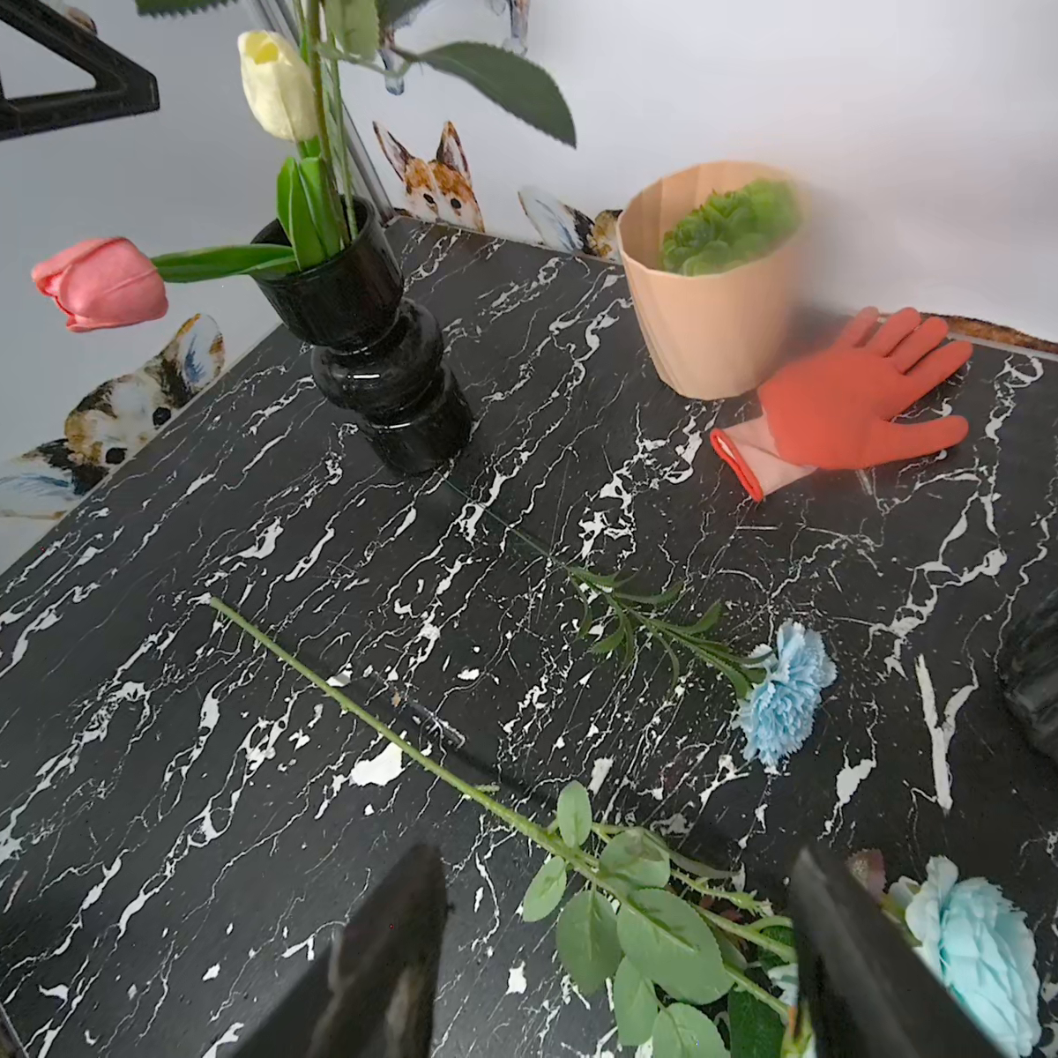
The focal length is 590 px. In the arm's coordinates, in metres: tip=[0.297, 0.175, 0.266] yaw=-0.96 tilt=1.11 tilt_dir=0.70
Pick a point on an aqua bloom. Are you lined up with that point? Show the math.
Aqua bloom: pixel (775, 714)
Going straight down, the gripper lands at: (710, 959)
Gap right in the image ≈ 0.042 m
Gap up in the image ≈ 0.097 m
Image right, in the arm's axes = (cos(yaw), sin(yaw)) = (cos(-0.96), sin(-0.96)) = (0.574, -0.819)
Image up, in the arm's axes = (-sin(yaw), cos(yaw)) = (0.819, 0.574)
Move = gap right · image right + gap up · image up = 0.042 · (0.574, -0.819) + 0.097 · (0.819, 0.574) = (0.104, 0.021) m
Goal = tip + move = (0.297, 0.175) + (0.104, 0.021) = (0.401, 0.196) m
Distance to move = √(0.104² + 0.021²) = 0.106 m
Lined up (within 0.02 m)? 0.106 ≥ 0.02, so no
